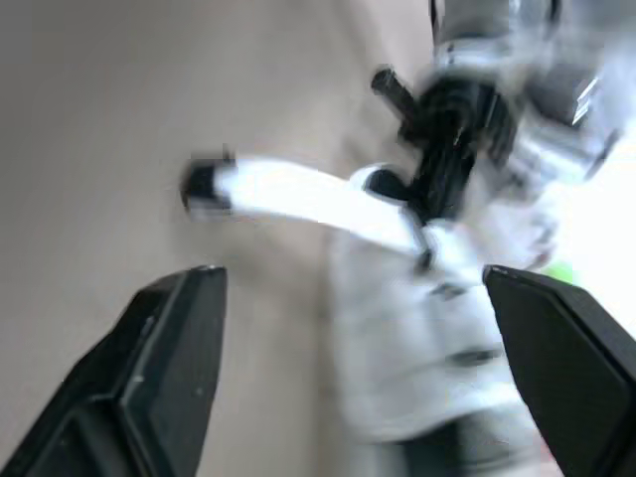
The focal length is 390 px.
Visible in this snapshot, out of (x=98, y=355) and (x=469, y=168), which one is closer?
(x=98, y=355)

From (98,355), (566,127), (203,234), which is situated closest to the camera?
(98,355)

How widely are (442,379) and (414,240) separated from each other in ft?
0.172

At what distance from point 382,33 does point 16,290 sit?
1.047 ft

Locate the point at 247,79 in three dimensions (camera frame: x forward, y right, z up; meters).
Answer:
(0.181, -0.033, 0.076)

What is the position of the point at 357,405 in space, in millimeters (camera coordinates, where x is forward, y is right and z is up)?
(158, 16, -66)

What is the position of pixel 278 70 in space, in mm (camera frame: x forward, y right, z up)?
(202, -21, 89)

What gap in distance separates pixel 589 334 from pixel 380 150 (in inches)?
8.45

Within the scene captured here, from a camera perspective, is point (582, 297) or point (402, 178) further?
point (402, 178)

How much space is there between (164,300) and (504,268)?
0.255 ft

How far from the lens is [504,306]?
0.305 feet

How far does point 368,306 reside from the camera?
16.8 cm

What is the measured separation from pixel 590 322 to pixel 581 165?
0.583ft

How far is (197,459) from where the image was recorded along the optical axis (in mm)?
74

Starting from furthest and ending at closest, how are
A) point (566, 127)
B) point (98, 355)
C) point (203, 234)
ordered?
point (566, 127) > point (203, 234) > point (98, 355)

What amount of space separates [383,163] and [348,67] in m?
0.069

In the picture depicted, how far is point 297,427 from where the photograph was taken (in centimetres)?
15.0

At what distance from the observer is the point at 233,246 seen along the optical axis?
148 mm

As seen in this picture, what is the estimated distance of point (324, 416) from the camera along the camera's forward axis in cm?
16.3

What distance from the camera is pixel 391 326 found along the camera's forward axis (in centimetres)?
15.7

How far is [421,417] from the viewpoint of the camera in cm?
13.9

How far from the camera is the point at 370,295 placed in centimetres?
16.9
